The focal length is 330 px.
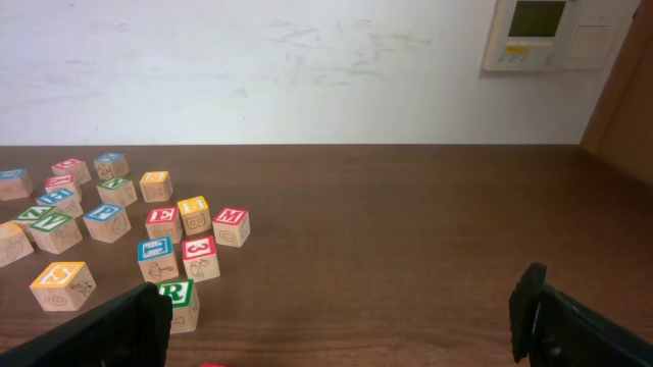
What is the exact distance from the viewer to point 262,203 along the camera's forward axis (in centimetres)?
45.3

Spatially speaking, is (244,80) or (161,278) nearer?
(161,278)

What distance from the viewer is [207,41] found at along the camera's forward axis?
1.755ft

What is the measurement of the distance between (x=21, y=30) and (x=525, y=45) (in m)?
0.820

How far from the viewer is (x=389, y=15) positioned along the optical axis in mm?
536

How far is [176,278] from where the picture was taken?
1.072 ft

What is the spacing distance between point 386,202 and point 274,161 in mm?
209

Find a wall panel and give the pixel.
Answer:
[536,30]

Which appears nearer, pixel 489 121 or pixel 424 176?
pixel 424 176

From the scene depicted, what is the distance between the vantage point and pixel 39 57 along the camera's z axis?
528 mm

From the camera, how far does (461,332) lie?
0.281 m

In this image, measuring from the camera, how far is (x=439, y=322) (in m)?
0.289

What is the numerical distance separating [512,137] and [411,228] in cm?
40.1

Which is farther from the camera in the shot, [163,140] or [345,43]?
[163,140]

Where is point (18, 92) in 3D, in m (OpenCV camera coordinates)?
(-0.513, -0.152, 0.552)

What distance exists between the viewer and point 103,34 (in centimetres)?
51.8

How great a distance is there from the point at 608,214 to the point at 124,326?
57.7cm

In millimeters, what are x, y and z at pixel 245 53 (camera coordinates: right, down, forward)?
(-130, -214, 548)
